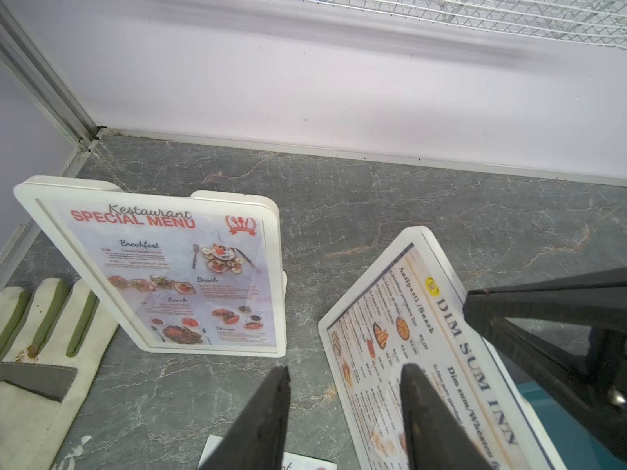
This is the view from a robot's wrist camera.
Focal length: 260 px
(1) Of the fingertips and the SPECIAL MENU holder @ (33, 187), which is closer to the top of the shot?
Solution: The SPECIAL MENU holder @ (33, 187).
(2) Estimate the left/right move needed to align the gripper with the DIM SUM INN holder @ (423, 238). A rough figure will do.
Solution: Right 6 centimetres.
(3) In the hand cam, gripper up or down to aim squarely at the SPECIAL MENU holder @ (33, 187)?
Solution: Up.
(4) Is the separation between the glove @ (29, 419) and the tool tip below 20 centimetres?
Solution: No.
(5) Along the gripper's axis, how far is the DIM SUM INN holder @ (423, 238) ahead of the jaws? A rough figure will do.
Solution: 9 centimetres.
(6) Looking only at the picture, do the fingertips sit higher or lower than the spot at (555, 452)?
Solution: Higher.
